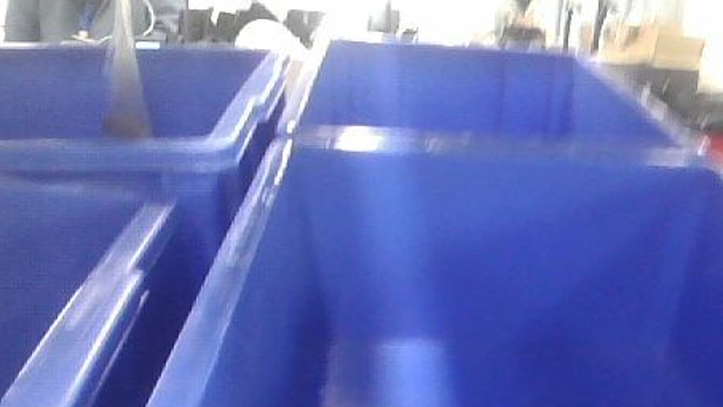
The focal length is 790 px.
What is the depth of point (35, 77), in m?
0.786
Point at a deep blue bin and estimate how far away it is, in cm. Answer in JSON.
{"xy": [425, 88], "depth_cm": 102.1}
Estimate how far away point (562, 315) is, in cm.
65.7
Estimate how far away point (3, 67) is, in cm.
78.1
